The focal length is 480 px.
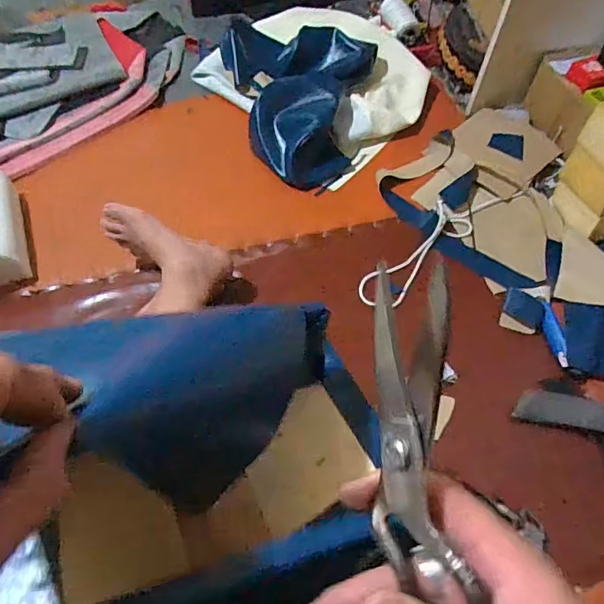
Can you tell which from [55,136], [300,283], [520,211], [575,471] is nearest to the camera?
[575,471]

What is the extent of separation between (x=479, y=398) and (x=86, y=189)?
860 millimetres

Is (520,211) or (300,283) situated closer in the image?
(300,283)

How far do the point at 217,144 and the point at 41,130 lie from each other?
1.286ft

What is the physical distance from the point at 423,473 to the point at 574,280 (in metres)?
0.811

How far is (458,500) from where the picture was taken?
0.691ft

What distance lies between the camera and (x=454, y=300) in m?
0.860

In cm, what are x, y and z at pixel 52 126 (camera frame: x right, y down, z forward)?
(-55.8, -39.3, 108.2)

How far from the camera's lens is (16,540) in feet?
0.616

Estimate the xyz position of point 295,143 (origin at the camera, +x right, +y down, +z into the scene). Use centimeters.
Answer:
(-1.3, -32.2, 98.4)

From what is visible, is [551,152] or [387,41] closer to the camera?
[551,152]

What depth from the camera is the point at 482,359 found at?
79.6 cm

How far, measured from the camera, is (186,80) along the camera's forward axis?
1.162 meters

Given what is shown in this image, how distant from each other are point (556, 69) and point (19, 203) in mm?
1128

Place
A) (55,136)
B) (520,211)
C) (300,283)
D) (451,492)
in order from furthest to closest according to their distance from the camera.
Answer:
(55,136), (520,211), (300,283), (451,492)

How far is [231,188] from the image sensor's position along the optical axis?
101.3 centimetres

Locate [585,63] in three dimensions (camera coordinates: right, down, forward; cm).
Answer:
(56.8, -47.7, 96.8)

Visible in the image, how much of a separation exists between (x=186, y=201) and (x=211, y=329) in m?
0.695

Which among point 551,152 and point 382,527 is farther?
point 551,152

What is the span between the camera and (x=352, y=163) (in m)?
1.029

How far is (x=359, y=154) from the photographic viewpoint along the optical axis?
105.6 cm

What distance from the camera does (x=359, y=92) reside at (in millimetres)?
1096

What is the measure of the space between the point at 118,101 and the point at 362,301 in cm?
74.9
